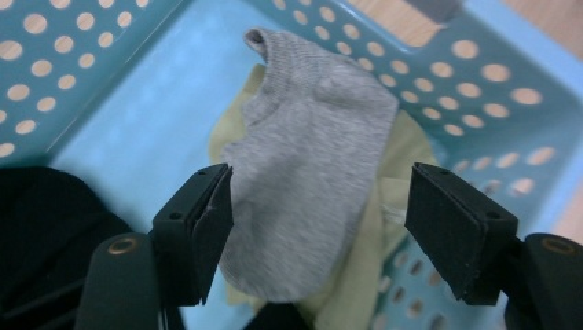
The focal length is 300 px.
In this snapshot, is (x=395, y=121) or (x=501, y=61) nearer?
(x=501, y=61)

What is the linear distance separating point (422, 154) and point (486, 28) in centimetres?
7.2

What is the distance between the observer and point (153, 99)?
175 millimetres

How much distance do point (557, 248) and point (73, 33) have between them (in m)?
0.196

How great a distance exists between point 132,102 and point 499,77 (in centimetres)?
18.5

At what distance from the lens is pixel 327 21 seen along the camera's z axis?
0.154 m

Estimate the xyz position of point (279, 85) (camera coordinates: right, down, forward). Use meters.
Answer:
(-0.006, -0.040, 0.152)

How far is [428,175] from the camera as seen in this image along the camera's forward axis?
0.089m

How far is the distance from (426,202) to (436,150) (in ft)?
0.336

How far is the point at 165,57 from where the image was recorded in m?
0.179

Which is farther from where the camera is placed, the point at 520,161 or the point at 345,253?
the point at 345,253

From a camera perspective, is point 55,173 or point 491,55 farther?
point 55,173

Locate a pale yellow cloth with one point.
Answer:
[358,275]

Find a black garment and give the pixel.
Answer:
[48, 219]

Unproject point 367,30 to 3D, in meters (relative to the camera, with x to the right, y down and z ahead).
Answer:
(0.036, -0.064, 0.141)

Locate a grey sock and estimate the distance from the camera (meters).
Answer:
(308, 178), 0.147 meters

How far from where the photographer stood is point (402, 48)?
0.138m

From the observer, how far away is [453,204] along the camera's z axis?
0.075m

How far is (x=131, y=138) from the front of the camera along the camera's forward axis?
0.172 metres

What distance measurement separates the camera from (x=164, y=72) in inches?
6.99
